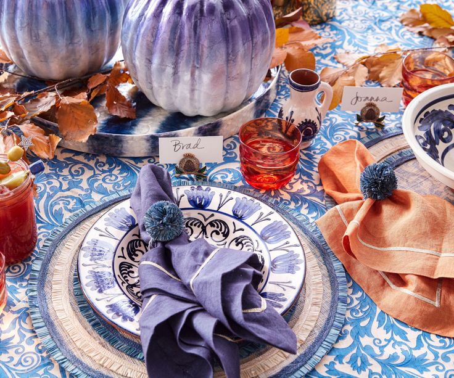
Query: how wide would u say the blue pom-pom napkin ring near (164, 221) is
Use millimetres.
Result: Roughly 48 millimetres.
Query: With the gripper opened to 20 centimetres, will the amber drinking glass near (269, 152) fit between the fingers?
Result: Yes.
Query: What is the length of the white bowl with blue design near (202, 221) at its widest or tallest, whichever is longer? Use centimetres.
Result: Roughly 27.3 centimetres.
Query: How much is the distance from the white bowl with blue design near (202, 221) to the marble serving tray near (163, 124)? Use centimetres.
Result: Roughly 21.9 centimetres.
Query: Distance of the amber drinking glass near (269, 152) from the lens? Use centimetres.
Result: Roughly 114.9 centimetres.
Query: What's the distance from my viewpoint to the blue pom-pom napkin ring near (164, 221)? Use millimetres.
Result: Roughly 971 millimetres.
